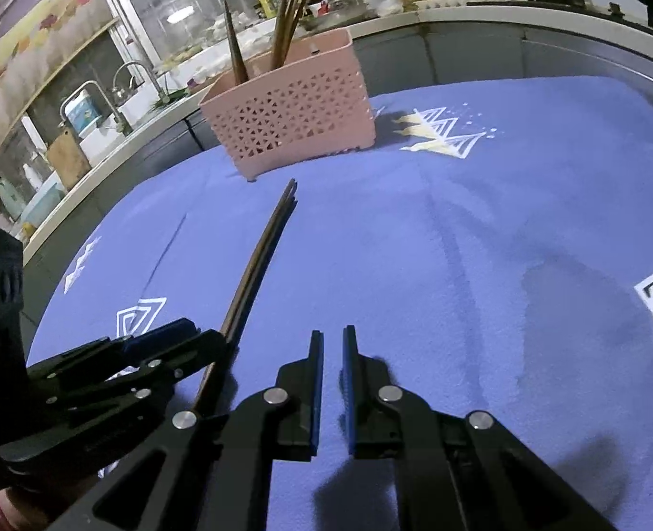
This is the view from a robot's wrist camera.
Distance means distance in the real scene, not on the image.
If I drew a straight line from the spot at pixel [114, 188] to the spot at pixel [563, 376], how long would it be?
97.9 cm
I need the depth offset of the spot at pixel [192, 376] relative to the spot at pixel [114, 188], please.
-51.1 cm
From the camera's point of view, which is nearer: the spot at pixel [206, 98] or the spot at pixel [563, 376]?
the spot at pixel [563, 376]
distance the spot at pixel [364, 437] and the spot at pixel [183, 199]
38.4 cm
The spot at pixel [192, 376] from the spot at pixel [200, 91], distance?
73.6 cm
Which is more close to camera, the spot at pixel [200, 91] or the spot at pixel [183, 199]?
the spot at pixel [183, 199]
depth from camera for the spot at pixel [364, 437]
6.5 cm
